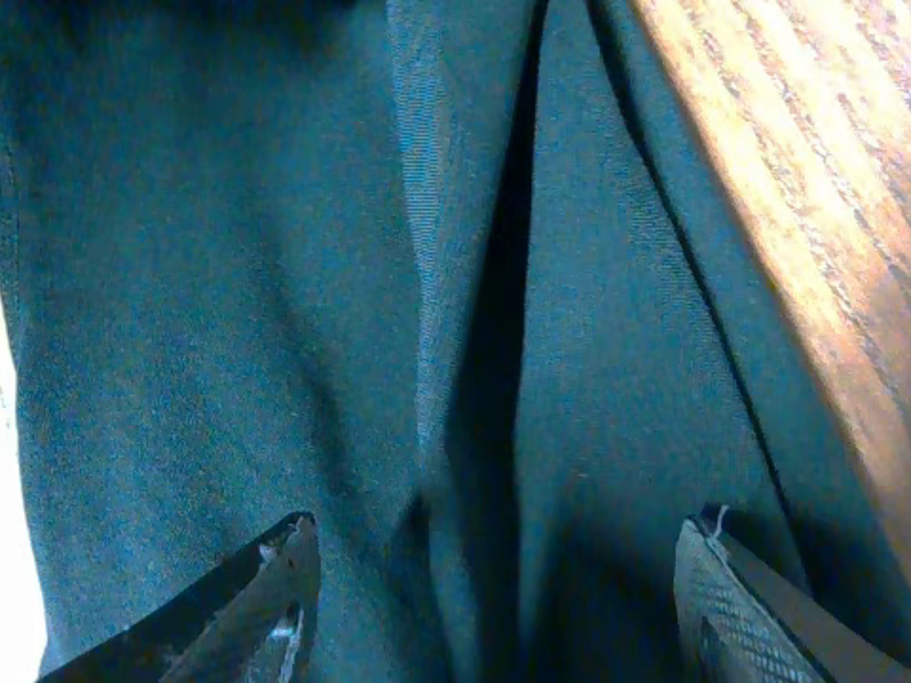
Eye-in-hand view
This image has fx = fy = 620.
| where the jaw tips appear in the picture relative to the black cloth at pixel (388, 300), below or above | Below |
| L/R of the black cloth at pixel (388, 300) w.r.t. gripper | Left |
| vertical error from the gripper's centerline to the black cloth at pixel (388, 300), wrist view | 0.9 inches up |
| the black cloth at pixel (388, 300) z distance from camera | 5.2 inches |
